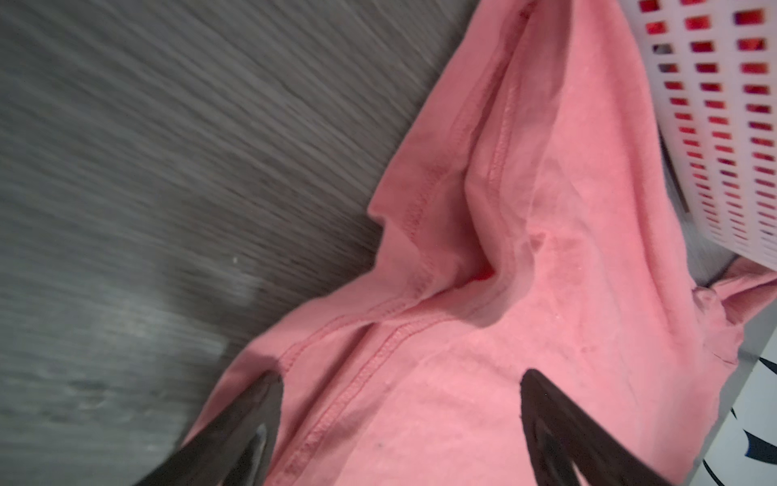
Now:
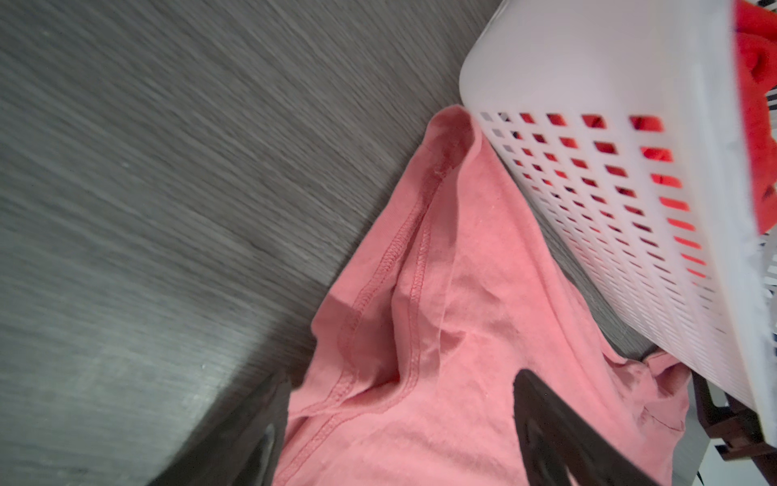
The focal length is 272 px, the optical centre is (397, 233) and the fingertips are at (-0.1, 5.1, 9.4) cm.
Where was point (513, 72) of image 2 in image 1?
out of view
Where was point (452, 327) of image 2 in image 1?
[535, 224]
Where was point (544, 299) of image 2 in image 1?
[632, 197]
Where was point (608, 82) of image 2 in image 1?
out of view
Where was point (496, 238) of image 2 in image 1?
[585, 117]
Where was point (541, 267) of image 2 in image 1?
[642, 151]
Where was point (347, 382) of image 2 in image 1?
[421, 280]
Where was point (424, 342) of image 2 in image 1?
[513, 232]
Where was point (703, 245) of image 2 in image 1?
out of view
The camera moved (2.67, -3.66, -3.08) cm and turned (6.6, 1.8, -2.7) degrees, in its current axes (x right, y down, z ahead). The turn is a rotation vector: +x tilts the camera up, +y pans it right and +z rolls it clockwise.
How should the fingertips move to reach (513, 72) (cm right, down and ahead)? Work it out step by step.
Match in image 1: out of view, so can't triangulate
Estimated depth ≈ 10.1 cm
Right of the camera ≈ 4.3 cm
Down from the camera ≈ -5.6 cm
Offset = (right, down, depth) - fingertips = (4.3, -5.6, 10.1) - (-0.1, 5.1, 9.4) = (4.4, -10.7, 0.7) cm
Between the fingers? no
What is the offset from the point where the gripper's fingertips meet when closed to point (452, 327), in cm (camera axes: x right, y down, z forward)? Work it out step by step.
Match in image 1: (535, 224)
Lens distortion: small
With the camera's turn undone = (535, 224) rotated by (-6.6, -1.8, 2.7) degrees = (524, 262)
Disparity in x = 524 - 452 = 72 px
Pixels from centre = 524 - 397 = 127 px
Depth = (focal length · move right - pixels from centre · move ahead) / disparity = (272 · 2.67 - 127 · (-3.08)) / 72 = (726.24 - (-391.16)) / 72 = 1117.4 / 72 = 15.5 cm
Right of the camera ≈ 3.2 cm
Down from the camera ≈ 5.1 cm
Offset = (right, down, depth) - fingertips = (3.2, 5.1, 15.5) - (-0.1, 5.1, 9.4) = (3.3, 0.0, 6.1) cm
Between the fingers? no
